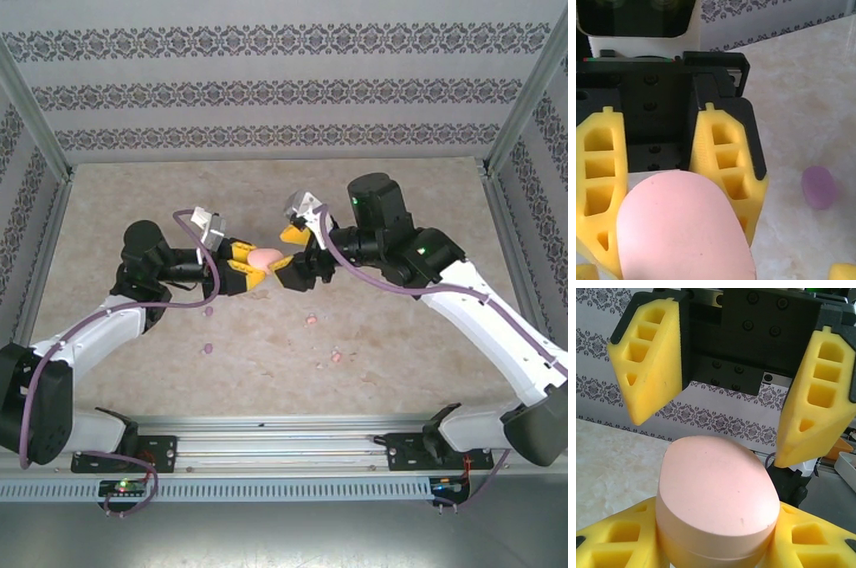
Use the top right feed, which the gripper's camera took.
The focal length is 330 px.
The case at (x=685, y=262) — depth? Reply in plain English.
The depth of the case at (x=685, y=262) is 9.9 cm.
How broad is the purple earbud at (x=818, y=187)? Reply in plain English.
The width of the purple earbud at (x=818, y=187) is 4.8 cm.
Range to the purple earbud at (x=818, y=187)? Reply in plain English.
From the lens, the purple earbud at (x=818, y=187) is about 43.6 cm away.
